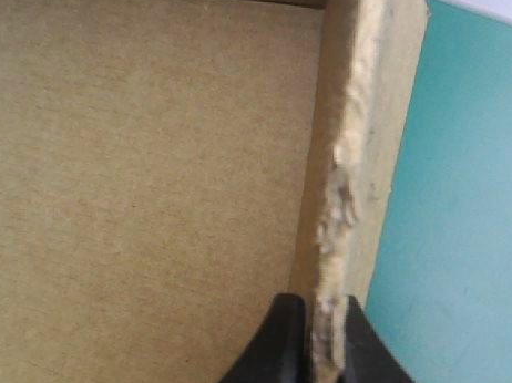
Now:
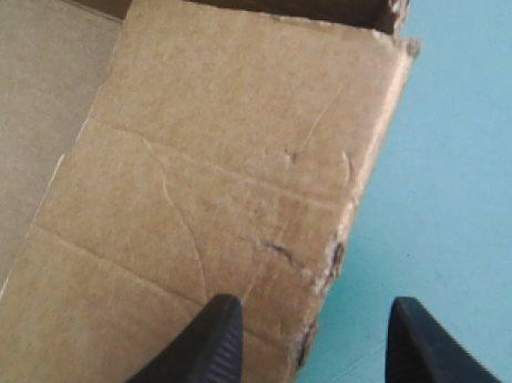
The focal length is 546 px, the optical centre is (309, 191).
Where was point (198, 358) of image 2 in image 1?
on the gripper
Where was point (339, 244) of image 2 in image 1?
moved
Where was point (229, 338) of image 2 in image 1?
on the gripper
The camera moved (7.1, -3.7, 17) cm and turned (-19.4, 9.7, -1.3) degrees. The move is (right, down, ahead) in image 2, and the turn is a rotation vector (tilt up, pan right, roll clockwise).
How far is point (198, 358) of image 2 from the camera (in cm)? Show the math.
Same point in image 1: it moves with the camera, so can't triangulate
Depth by eye ≈ 9.0 cm
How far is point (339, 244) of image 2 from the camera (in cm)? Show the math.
Same point in image 1: it moved, so can't triangulate
Depth by eye ≈ 12.8 cm
